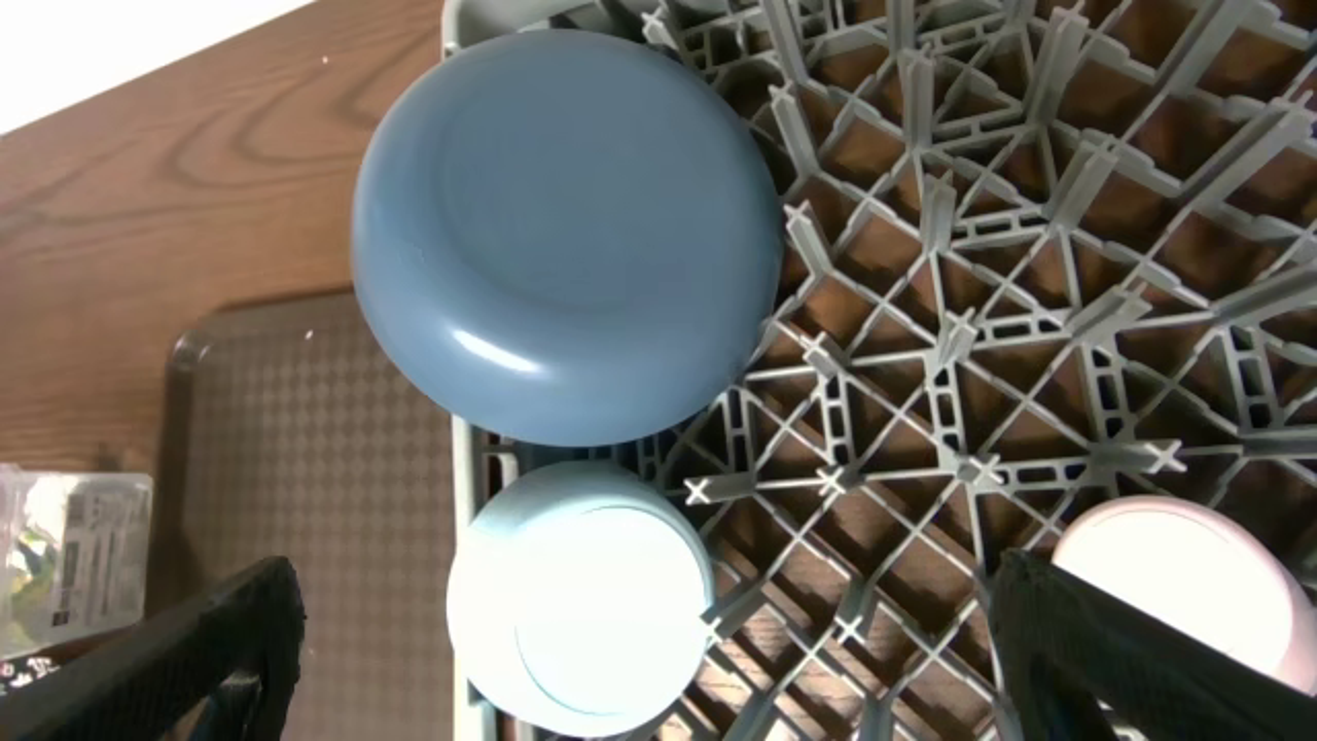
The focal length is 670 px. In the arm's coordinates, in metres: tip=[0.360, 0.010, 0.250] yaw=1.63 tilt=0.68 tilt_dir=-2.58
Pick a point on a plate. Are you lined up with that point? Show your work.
Plate: pixel (566, 229)
Spot straight below the gripper: (844, 515)
Offset right in the picture ≈ -0.088 m
Offset up in the picture ≈ 0.115 m
Picture right, in the arm's axes = (cos(yaw), sin(yaw)) = (cos(1.63), sin(1.63)) = (-0.059, 0.998)
Picture up, in the arm's axes = (-sin(yaw), cos(yaw)) = (-0.998, -0.059)
Move = offset right × picture right + offset up × picture up = -0.088 × (-0.059, 0.998) + 0.115 × (-0.998, -0.059) = (-0.110, -0.095) m
Target = tip + move = (0.360, 0.010) + (-0.110, -0.095) = (0.250, -0.085) m
Length of the move = √((-0.110)² + (-0.095)²) = 0.145 m
Lined up (within 0.02 m)? 0.145 ≥ 0.02, so no
